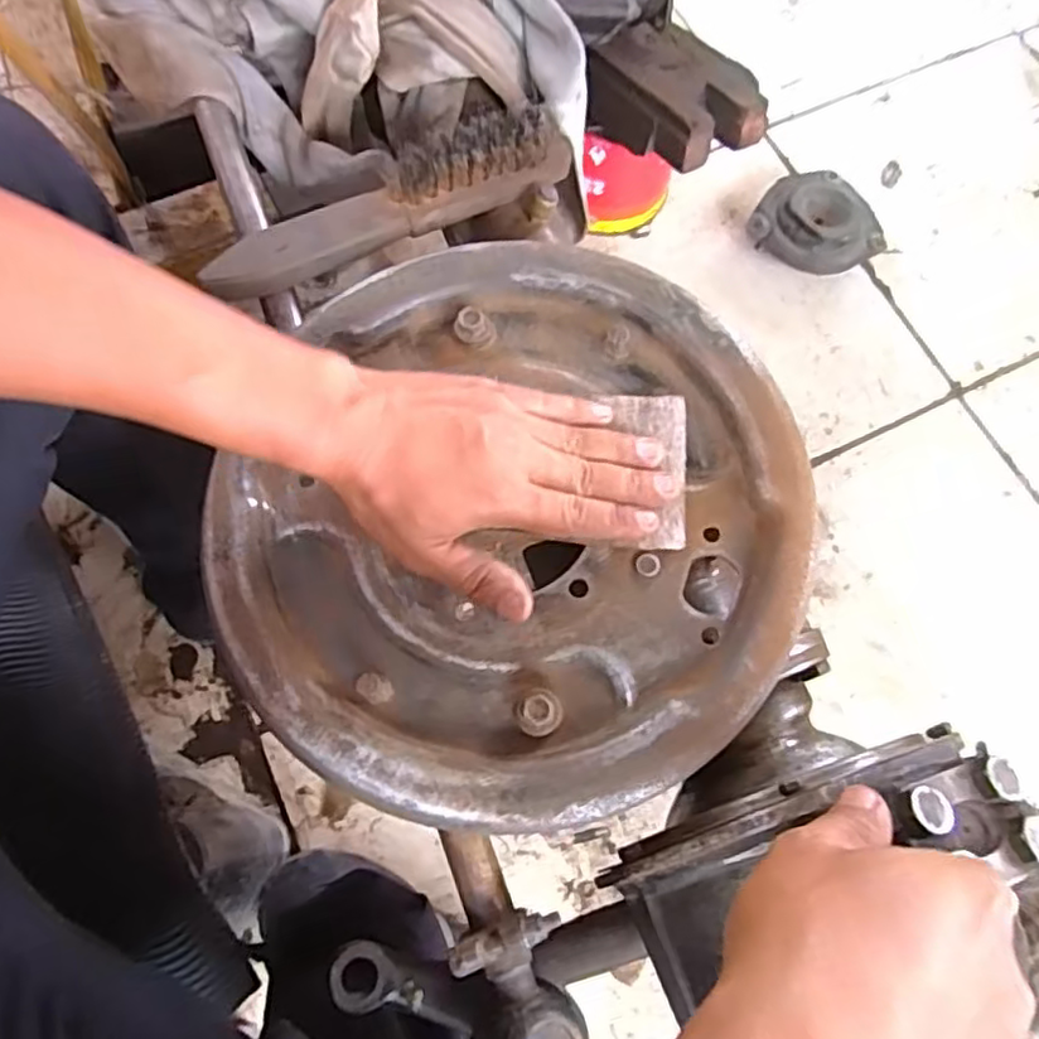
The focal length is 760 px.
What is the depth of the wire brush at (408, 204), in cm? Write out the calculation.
Opposite edges: (197, 280), (559, 131)
True span parallel to the image plane ≈ 23.3 cm
Span in pixels = √((559 - 197)² + (280 - 131)²) = 391 px
Depth = focal length × true span / span in pixels = 760 × 23.3 / 391 = 45.3 cm
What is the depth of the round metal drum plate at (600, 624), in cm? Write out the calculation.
Opposite edges: (202, 529), (816, 529)
True span parallel to the image plane ≈ 31.1 cm
Span in pixels = 816 - 202 = 614 px
Depth = focal length × true span / span in pixels = 760 × 31.1 / 614 = 38.5 cm
